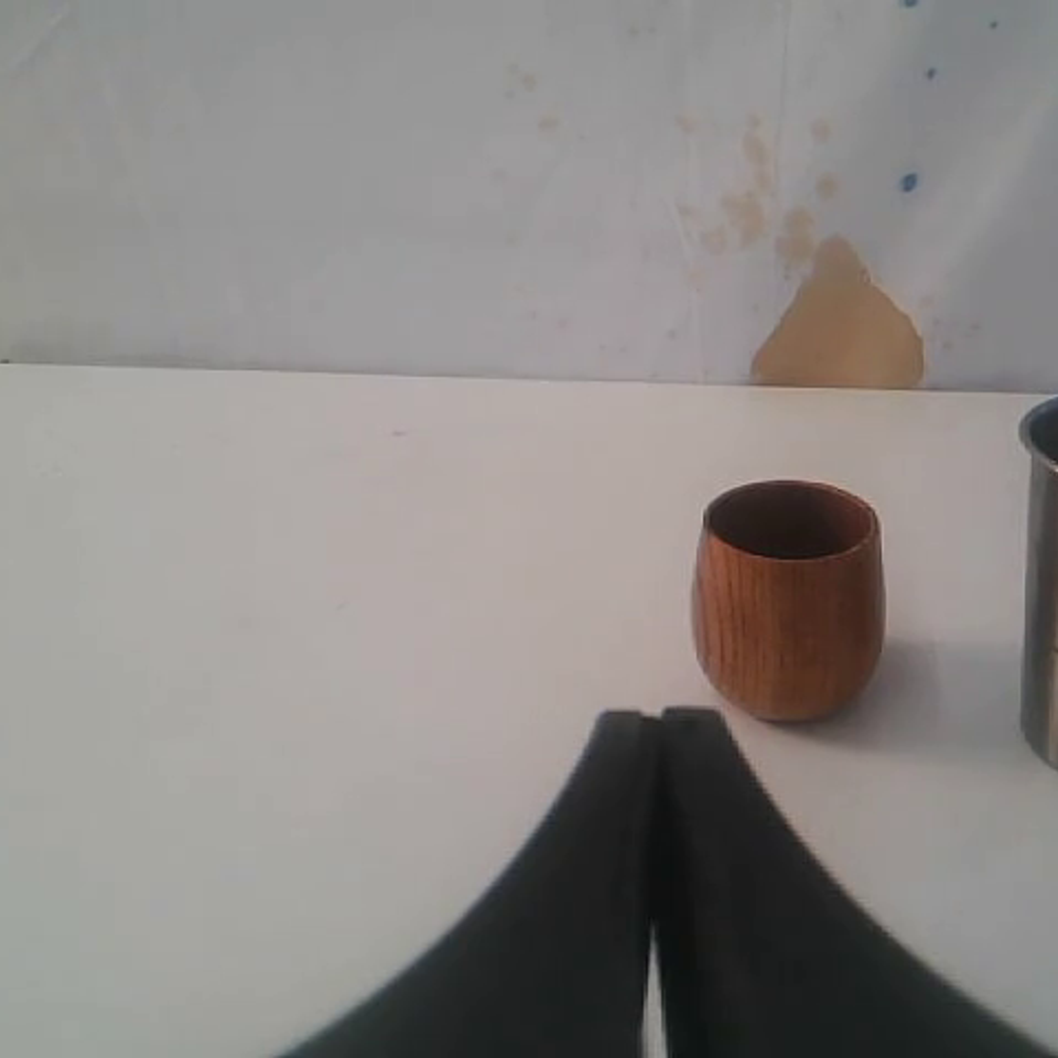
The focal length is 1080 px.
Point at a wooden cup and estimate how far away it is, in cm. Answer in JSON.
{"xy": [787, 585], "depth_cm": 37.7}
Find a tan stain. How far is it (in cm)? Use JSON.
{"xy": [843, 336], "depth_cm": 71.4}
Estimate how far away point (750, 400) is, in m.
0.722
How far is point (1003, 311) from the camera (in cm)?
69.0
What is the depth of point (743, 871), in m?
0.082
